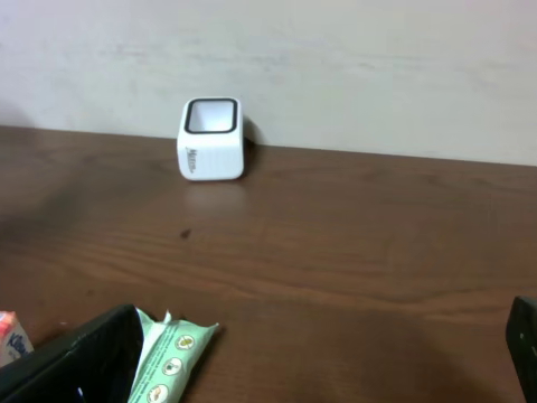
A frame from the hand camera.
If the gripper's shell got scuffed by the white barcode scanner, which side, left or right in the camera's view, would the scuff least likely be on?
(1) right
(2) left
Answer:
(1) right
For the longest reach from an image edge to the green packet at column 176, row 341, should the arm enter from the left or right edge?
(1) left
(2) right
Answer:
(2) right
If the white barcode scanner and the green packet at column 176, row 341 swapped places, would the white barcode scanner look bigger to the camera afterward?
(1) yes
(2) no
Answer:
(1) yes
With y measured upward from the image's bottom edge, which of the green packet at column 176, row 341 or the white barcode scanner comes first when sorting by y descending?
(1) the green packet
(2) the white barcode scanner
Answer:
(2) the white barcode scanner
